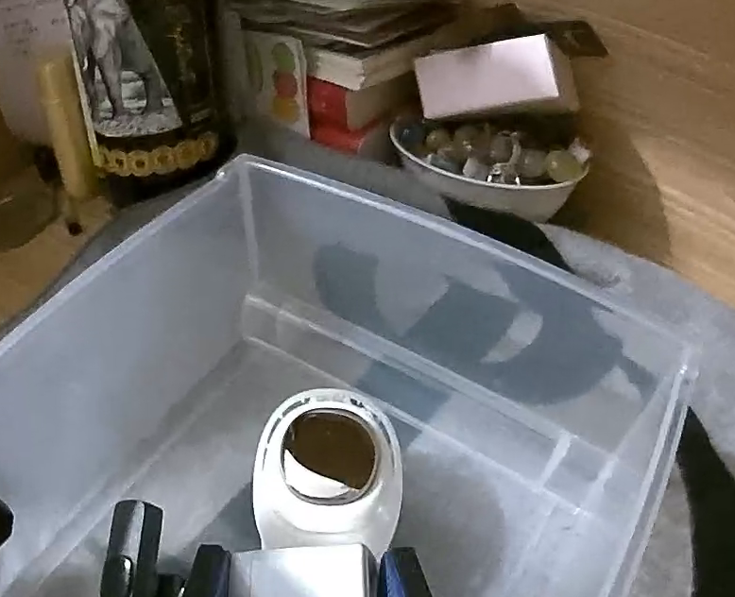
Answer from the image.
Q1. Where along the depth axis is the surface at (277, 496), counting from the camera?
A1. 14.6 centimeters, roughly.

Q2. depth of the surface at (446, 82)
A2. The camera is 28.6 centimeters from the surface at (446, 82).

Q3. Length of the straight line joining the surface at (591, 97) and the surface at (93, 299)?
A3. Looks like 29.3 centimeters.

Q4. Range to the surface at (57, 149)?
A4. That's 33.4 centimeters.

Q5. distance the surface at (57, 149) and the surface at (432, 503)
A5. I'd say 31.5 centimeters.

Q6. What is the distance between the camera and the surface at (93, 299)?
A6. Estimated at 15.9 centimeters.

Q7. Compute the depth of the surface at (591, 97) in camera coordinates.
A7. 31.8 centimeters, roughly.

Q8. Estimate how far from the lens the surface at (432, 503) is.
A8. About 18.7 centimeters from the camera.

